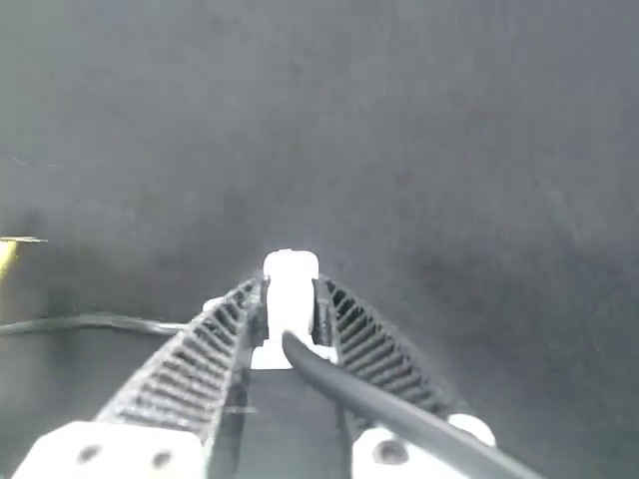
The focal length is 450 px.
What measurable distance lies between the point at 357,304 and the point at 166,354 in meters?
0.047

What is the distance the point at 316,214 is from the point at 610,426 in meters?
0.148

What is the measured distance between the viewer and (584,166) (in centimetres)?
19.0

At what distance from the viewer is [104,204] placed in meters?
0.213

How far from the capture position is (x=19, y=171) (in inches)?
8.62

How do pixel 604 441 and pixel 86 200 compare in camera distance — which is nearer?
pixel 604 441

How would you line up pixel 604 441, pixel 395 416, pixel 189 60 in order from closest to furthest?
pixel 395 416, pixel 604 441, pixel 189 60

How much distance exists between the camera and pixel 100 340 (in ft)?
0.685

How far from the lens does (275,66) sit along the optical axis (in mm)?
208

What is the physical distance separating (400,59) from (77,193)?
0.530 feet

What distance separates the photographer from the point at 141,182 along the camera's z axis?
0.694 ft

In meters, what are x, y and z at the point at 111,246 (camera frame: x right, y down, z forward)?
(-0.094, 0.006, 0.211)

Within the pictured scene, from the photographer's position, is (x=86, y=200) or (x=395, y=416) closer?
(x=395, y=416)

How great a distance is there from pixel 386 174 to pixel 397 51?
0.181 ft

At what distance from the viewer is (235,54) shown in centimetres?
21.0

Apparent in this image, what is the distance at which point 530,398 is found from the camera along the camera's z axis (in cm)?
18.6

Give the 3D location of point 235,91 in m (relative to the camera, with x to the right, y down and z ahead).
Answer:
(-0.036, -0.065, 0.209)

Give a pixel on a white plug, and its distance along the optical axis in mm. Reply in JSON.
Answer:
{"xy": [291, 270], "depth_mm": 130}
